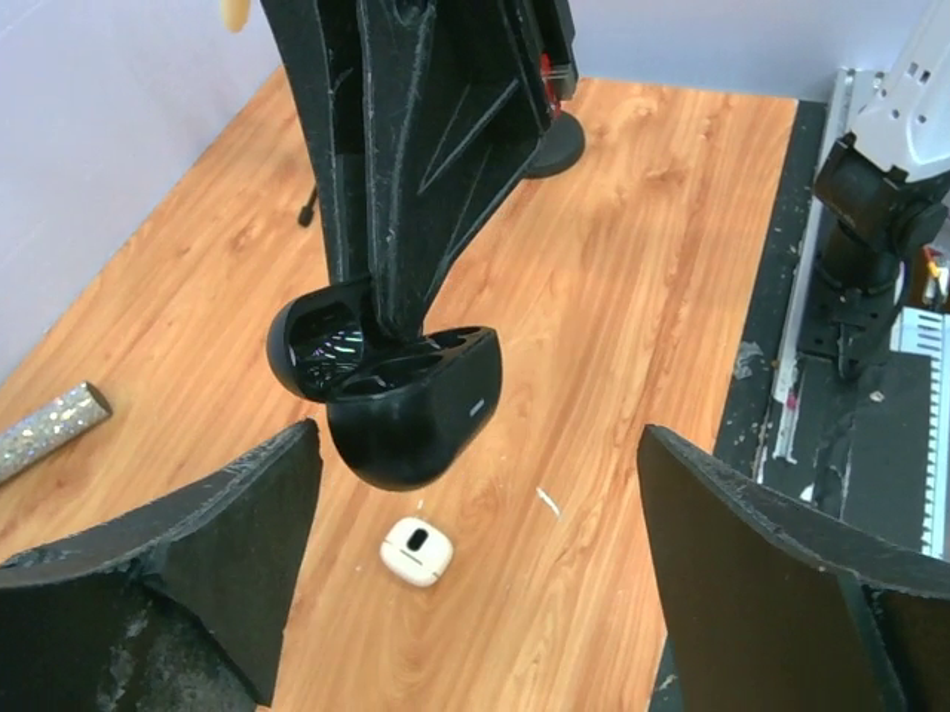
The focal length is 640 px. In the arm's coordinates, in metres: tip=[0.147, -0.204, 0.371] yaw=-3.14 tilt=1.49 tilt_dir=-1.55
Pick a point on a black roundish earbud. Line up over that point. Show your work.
Black roundish earbud: at (405, 392)
Where the gripper would land: (479, 437)
Offset right in the picture ≈ -0.010 m
Offset up in the picture ≈ -0.003 m
Picture right, in the arm's axes = (cos(yaw), sin(yaw)) = (cos(-3.14), sin(-3.14)) = (-1.000, -0.002)
Picture up, in the arm's axes = (-sin(yaw), cos(yaw)) = (0.002, -1.000)
Move = offset right × picture right + offset up × picture up = -0.010 × (-1.000, -0.002) + (-0.003) × (0.002, -1.000) = (0.010, 0.003) m
Goal = tip + move = (0.147, -0.204) + (0.010, 0.003) = (0.157, -0.201) m
Distance to move = √(0.010² + 0.003²) = 0.010 m
Lined up before the move (within 0.02 m)? 0.010 < 0.02, so yes
